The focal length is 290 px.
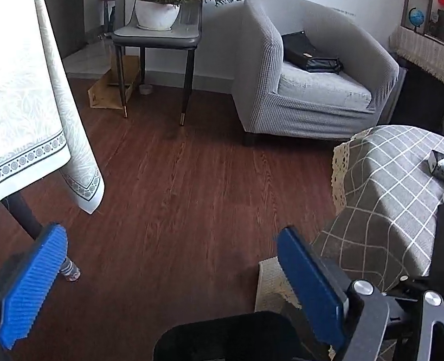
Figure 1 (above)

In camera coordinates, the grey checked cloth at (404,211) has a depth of 286 millimeters.
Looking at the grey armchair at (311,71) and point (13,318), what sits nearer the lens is point (13,318).
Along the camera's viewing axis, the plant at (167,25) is 1223 millimeters out.
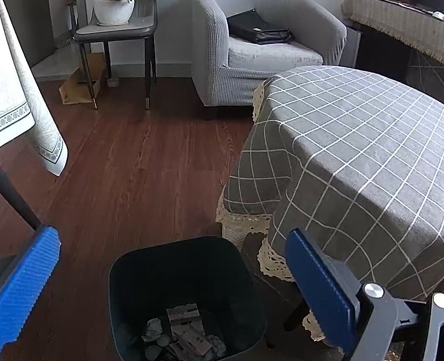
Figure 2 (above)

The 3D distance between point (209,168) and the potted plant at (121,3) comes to 940 millimeters.
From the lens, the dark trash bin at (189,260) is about 529 millimeters away.
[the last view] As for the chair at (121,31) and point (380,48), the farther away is point (380,48).
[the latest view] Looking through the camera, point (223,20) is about 998 millimeters away.
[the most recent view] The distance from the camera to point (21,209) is 588 millimeters.
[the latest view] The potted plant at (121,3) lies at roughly 1159 millimeters from the camera.
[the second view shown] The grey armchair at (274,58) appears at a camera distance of 1167 millimeters.
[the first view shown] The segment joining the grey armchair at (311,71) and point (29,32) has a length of 1197 millimeters.
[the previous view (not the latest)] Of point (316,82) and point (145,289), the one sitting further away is point (316,82).
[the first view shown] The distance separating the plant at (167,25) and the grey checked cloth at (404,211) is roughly 1311 millimeters.
